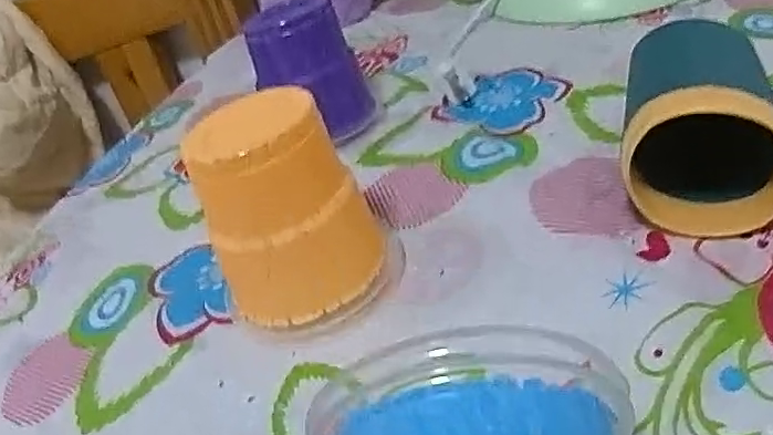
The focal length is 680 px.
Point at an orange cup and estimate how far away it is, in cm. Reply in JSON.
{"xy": [294, 234], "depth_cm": 23.6}
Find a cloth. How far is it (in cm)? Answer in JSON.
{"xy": [6, 124], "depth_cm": 60.9}
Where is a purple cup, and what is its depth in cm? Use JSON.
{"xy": [294, 39], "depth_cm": 33.9}
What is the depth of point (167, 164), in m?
0.431
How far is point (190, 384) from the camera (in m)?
0.256
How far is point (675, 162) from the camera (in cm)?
27.5
